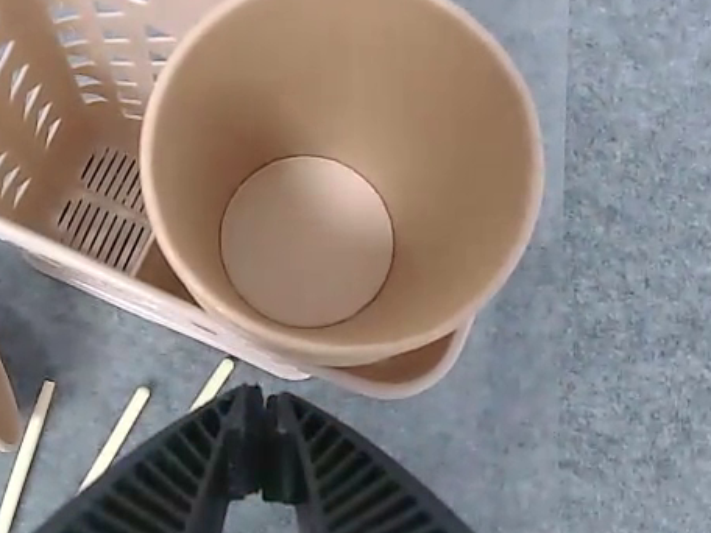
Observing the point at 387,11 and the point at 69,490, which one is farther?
the point at 69,490

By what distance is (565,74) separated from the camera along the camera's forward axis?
35.9cm

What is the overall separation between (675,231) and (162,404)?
25.9cm

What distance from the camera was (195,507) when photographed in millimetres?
99

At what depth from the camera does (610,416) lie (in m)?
0.335

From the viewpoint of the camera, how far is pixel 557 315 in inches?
13.29

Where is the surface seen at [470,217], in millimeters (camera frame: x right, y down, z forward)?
(25, -11, 157)

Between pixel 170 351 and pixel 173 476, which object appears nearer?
pixel 173 476

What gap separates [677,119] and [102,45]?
28.2 centimetres

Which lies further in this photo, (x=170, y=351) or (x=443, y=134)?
(x=170, y=351)

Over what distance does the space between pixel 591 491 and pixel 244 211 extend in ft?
0.736

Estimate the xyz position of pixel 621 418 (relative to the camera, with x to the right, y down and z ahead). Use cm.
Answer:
(12.5, 7.2, 33.7)

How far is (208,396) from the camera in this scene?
294mm

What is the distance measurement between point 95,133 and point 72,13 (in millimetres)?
87

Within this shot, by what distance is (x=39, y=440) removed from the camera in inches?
11.06

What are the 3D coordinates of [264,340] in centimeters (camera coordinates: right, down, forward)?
(-1.7, 1.4, 13.0)

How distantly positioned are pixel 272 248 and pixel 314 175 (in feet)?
0.085

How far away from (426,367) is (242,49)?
3.04 inches

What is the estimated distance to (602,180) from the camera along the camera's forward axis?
35.4 cm

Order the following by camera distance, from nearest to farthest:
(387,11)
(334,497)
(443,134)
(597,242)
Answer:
(334,497), (387,11), (443,134), (597,242)

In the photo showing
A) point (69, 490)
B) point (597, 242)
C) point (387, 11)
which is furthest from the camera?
point (597, 242)

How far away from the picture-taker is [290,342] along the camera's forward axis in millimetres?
128

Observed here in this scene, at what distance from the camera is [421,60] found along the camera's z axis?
0.488ft
